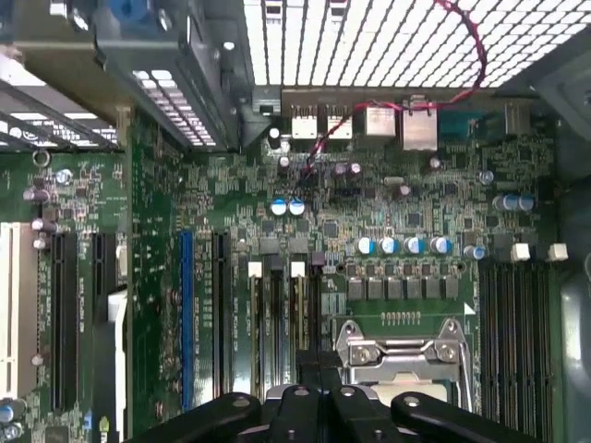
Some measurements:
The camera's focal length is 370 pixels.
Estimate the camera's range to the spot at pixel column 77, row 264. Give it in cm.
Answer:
19.1 centimeters.
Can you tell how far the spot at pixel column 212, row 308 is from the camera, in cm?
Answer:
19.3 centimeters.
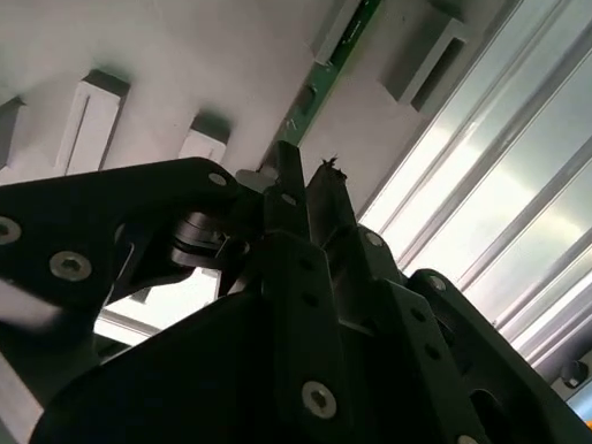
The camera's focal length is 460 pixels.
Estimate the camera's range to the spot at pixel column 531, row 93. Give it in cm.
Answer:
20.6 centimeters.
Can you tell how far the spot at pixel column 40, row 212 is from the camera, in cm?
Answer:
7.4 centimeters.
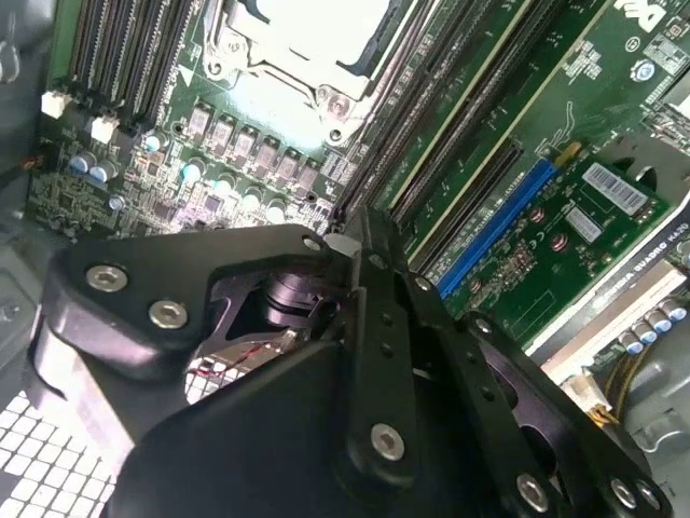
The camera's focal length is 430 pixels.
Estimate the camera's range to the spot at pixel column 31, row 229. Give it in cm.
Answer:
21.4 centimeters.
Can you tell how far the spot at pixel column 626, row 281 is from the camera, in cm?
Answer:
13.6 centimeters.
